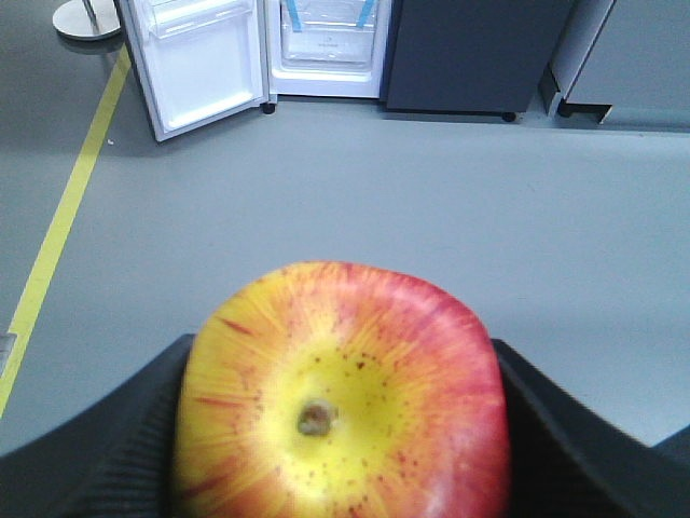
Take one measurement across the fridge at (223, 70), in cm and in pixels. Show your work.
Real span ≈ 75.8 cm
Edges: (135, 70), (382, 70)
Apparent span = 382 − 135 = 247 px
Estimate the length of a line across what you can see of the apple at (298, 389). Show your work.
Real span ≈ 5.8 cm
Edges: (182, 389), (501, 389)
Apparent span = 501 − 182 = 319 px
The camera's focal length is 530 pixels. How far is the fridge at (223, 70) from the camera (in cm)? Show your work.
Distance = focal length × real span / apparent span = 530 × 75.8 / 247 = 162.6 cm
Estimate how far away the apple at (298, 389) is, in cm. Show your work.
Distance = focal length × real span / apparent span = 530 × 5.8 / 319 = 9.6 cm
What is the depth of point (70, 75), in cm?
181.4
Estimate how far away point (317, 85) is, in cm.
176.5
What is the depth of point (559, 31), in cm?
154.9
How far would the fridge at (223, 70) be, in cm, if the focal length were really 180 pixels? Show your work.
Distance = focal length × real span / apparent span = 180 × 75.8 / 247 = 55.2 cm
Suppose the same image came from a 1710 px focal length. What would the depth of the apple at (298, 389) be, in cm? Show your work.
Distance = focal length × real span / apparent span = 1710 × 5.8 / 319 = 31.1 cm
